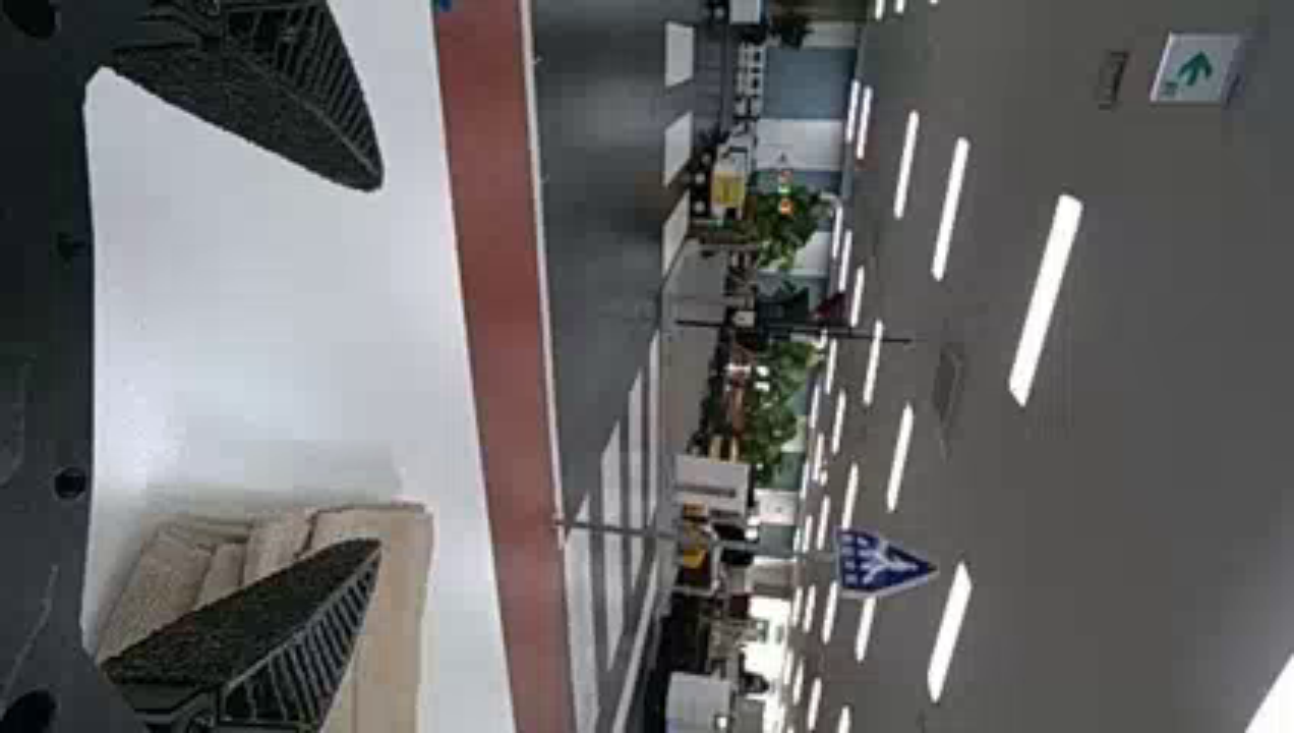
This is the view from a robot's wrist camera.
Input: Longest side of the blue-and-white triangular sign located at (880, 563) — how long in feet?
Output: 1.5 feet
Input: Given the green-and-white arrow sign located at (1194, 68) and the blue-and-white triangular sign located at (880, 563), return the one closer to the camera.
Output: The green-and-white arrow sign
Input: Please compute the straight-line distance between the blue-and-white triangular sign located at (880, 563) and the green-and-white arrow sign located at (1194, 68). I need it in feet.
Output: 7.9 feet
